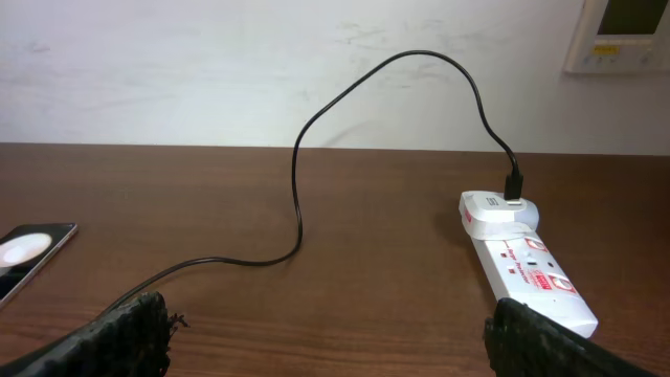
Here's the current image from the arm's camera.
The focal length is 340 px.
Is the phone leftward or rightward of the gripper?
left
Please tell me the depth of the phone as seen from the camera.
roughly 14.9 inches
